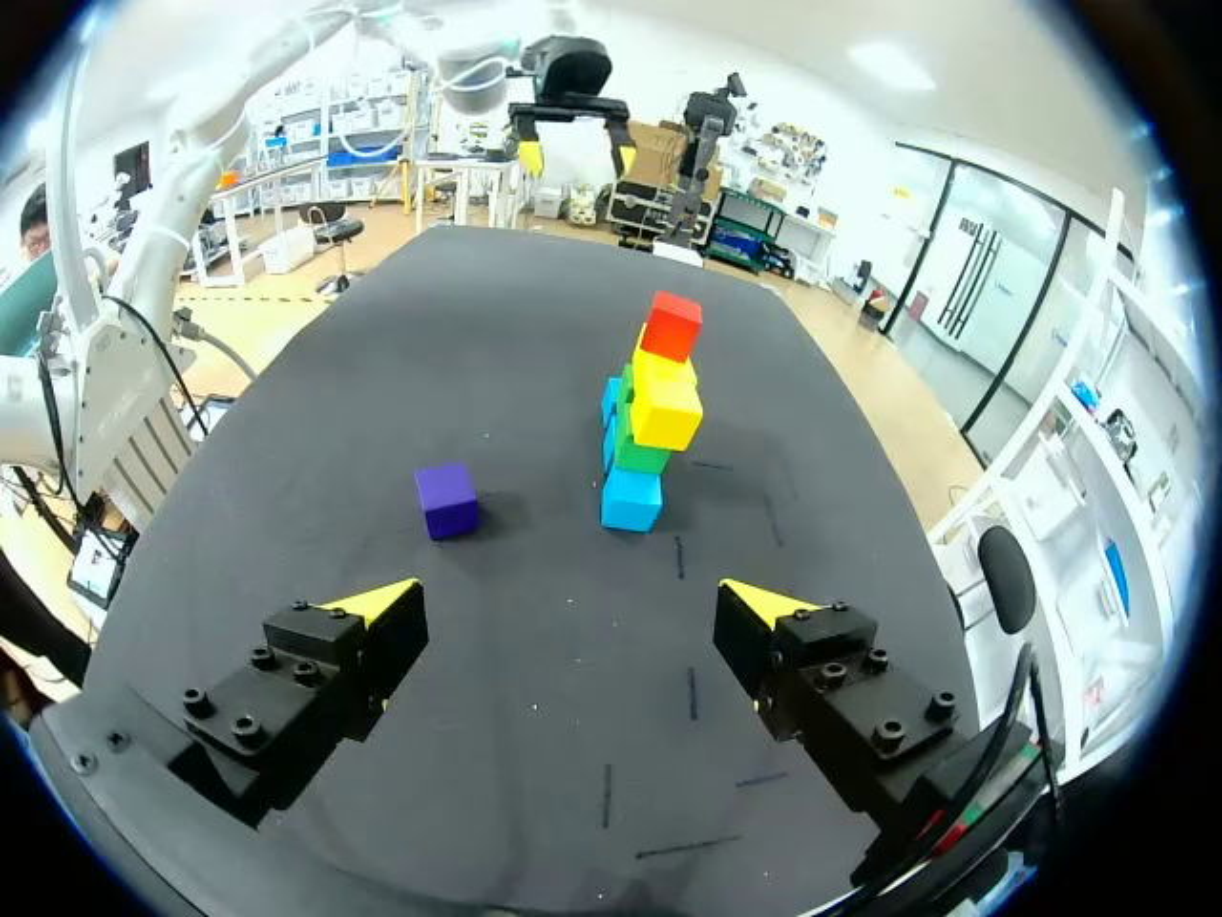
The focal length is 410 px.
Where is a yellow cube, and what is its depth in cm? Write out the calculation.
Location: (669, 411)
Edges: (659, 448), (670, 378)
Span in pixels = √((670 − 659)² + (448 − 378)²) = 71 px
Real span ≈ 3.9 cm
Depth = focal length × real span ÷ span in pixels = 410 × 3.9 ÷ 71 = 22.5 cm
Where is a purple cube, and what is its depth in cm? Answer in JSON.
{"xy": [447, 495], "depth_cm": 21.0}
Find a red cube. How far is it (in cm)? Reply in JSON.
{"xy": [673, 329], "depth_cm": 22.6}
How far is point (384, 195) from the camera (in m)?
3.34
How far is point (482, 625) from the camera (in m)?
0.19
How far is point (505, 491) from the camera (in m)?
0.26
